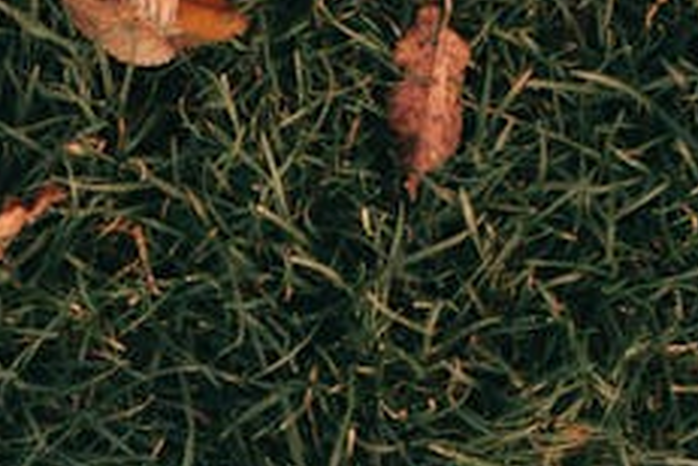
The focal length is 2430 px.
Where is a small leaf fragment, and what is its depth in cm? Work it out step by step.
Pixel: (427, 92)
Opposite edges: (412, 192), (436, 1)
Size in pixels = √((436 − 412)² + (192 − 1)²) = 193 px
Actual size ≈ 6.7 cm
Depth = focal length × actual size ÷ size in pixels = 2430 × 6.7 ÷ 193 = 84.4 cm
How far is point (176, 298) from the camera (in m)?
0.859
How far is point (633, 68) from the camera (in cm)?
85.6
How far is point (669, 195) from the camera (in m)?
0.858
